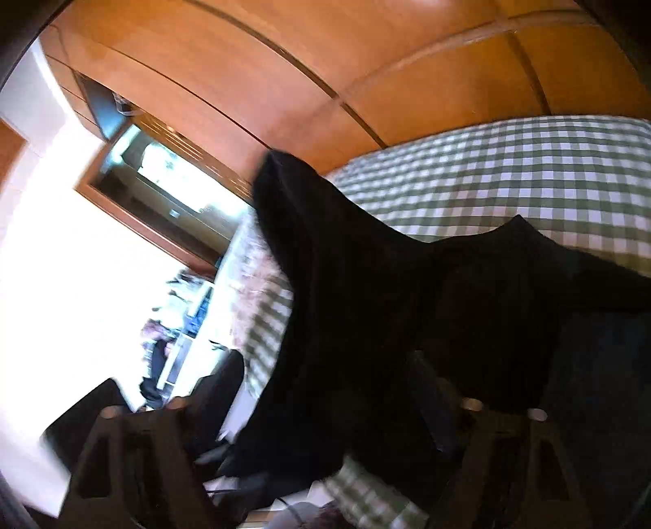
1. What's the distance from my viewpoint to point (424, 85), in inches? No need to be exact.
It's about 12 in away.
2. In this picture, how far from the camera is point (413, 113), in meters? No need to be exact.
I'd say 0.39 m.
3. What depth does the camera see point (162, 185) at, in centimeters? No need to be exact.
Around 287 cm.
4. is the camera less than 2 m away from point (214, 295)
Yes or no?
yes
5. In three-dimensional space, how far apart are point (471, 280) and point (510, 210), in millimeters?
I'd say 107 mm.
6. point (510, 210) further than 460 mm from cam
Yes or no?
no
